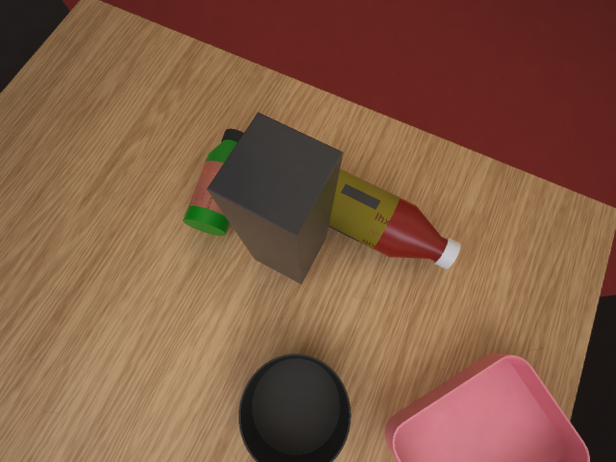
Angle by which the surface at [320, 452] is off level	81°
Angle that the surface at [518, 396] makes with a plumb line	90°
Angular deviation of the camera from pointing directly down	17°
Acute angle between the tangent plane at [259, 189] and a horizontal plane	0°
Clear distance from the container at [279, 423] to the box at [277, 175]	69mm
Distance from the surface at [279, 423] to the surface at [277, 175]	256mm
